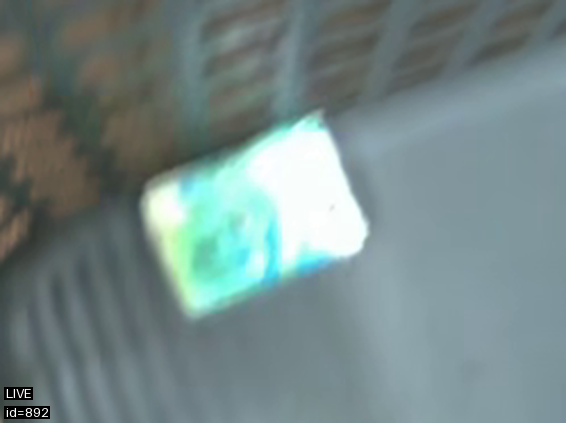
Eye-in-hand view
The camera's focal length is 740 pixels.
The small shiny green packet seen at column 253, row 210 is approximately 51 mm in width.
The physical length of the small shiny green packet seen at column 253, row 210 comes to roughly 78 mm.
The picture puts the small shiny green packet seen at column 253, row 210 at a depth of 282 mm.
